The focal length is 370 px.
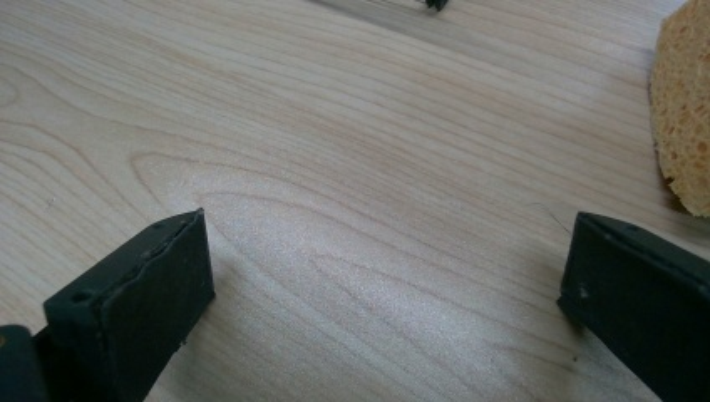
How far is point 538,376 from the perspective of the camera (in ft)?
0.283

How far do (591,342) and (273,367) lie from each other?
0.257 ft

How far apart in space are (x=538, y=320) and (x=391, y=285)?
0.038m

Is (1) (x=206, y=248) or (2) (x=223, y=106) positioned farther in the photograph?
(2) (x=223, y=106)

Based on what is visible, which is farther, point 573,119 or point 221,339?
point 573,119

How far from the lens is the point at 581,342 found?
0.089m

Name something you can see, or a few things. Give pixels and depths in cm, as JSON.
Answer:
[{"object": "pale wooden table", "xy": [352, 151], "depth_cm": 11.6}]

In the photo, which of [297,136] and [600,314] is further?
[297,136]

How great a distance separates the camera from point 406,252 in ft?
0.329

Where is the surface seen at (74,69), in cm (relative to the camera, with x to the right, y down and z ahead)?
(-10.3, -4.8, 13.3)

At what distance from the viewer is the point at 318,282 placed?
0.318ft

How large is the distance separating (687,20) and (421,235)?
0.111 m

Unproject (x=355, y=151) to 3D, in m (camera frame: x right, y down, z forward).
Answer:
(0.000, -0.016, 0.116)

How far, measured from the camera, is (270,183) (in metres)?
0.111

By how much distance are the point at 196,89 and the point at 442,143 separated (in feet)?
0.286

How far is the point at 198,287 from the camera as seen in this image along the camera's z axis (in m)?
0.077

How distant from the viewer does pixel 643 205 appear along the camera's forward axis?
4.19 inches

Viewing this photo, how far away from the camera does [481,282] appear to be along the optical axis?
96mm
